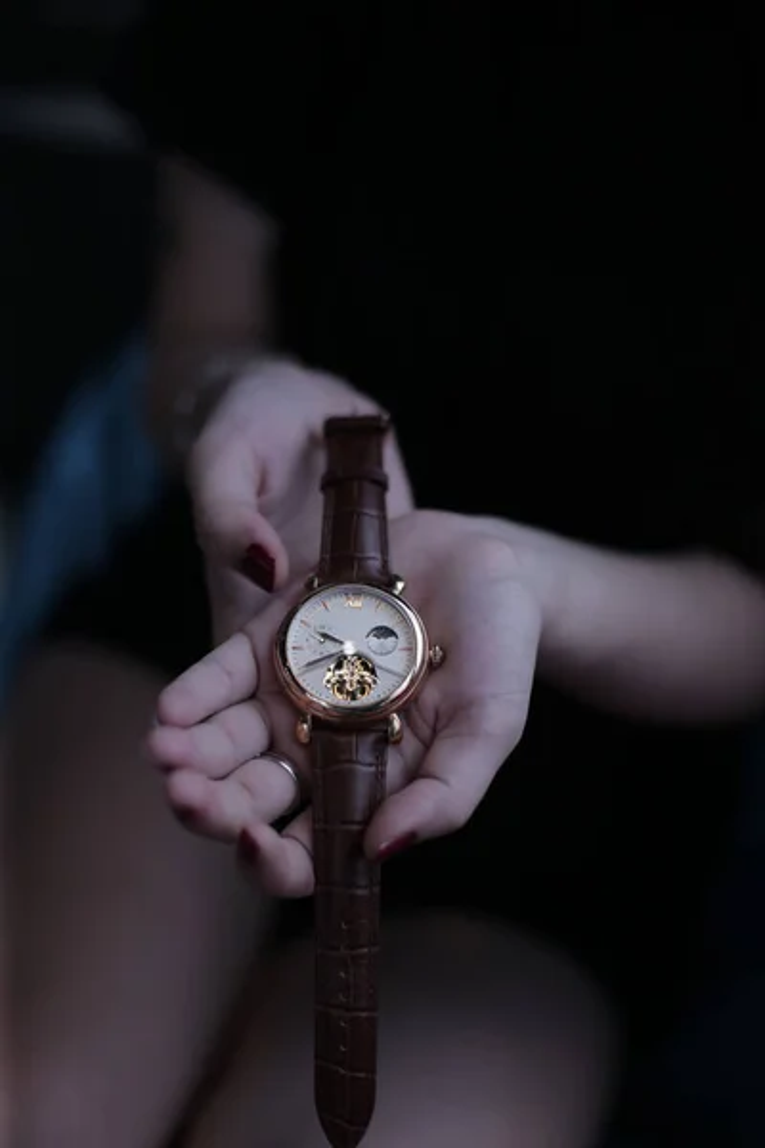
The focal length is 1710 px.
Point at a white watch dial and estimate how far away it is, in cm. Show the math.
Pixel: (352, 647)
Opposite edges: (285, 645), (419, 647)
Span in the image = √((419 − 285)² + (647 − 645)²) = 134 px
True span ≈ 3.7 cm
Depth = focal length × true span ÷ span in the image = 1710 × 3.7 ÷ 134 = 47.2 cm
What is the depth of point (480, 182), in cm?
60.2
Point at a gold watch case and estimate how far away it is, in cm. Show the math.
Pixel: (360, 708)
Opposite edges: (284, 687), (427, 636)
Span in the image = √((427 − 284)² + (687 − 636)²) = 152 px
True span ≈ 4.1 cm
Depth = focal length × true span ÷ span in the image = 1710 × 4.1 ÷ 152 = 46.1 cm
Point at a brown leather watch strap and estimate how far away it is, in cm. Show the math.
Pixel: (347, 928)
Opposite edges: (343, 1147), (347, 729)
Span in the image = √((347 − 343)² + (1147 − 729)²) = 418 px
True span ≈ 10.7 cm
Depth = focal length × true span ÷ span in the image = 1710 × 10.7 ÷ 418 = 43.8 cm
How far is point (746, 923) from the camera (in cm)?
57.4
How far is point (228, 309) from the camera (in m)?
0.68
